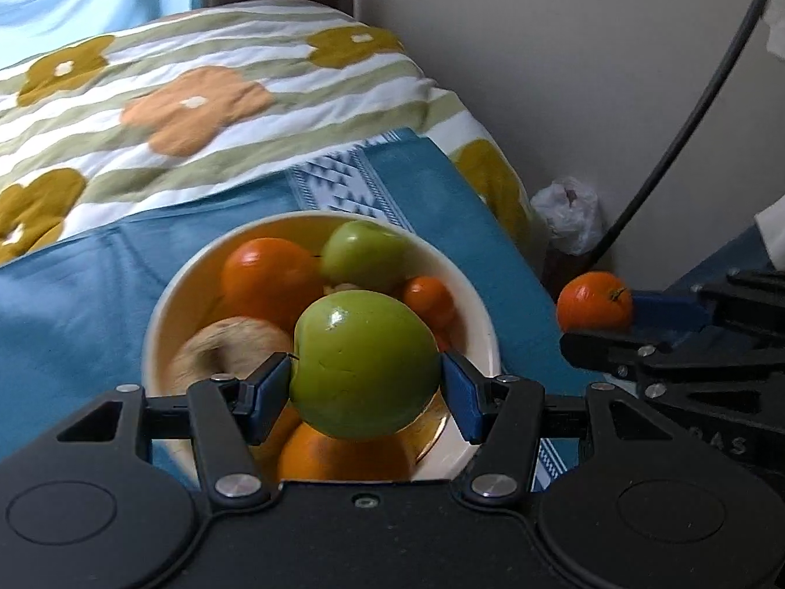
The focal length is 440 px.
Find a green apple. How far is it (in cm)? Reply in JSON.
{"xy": [366, 367], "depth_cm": 12.7}
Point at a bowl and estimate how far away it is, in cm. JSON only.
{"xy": [188, 306], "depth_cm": 25.5}
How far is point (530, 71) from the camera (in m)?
0.815
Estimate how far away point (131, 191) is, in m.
0.616
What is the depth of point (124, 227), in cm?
31.5
